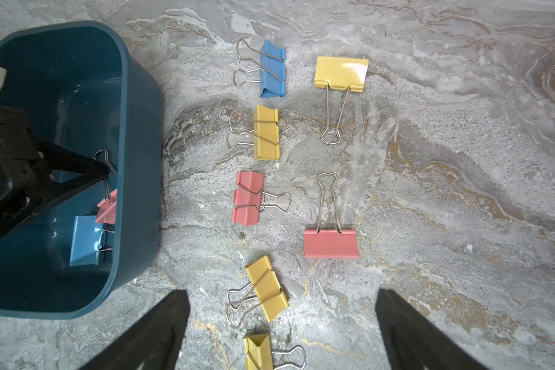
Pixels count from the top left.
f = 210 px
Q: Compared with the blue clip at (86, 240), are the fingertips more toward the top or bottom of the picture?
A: Bottom.
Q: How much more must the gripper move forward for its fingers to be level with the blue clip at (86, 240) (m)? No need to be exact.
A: About 0.11 metres.
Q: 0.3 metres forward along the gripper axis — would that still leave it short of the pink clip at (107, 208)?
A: No.
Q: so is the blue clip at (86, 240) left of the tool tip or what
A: Yes.
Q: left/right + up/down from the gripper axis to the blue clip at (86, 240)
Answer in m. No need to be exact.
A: Left by 0.22 metres and down by 0.07 metres.
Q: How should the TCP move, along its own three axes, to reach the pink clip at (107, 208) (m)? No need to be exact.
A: Left by 0.20 metres, down by 0.04 metres and forward by 0.13 metres.
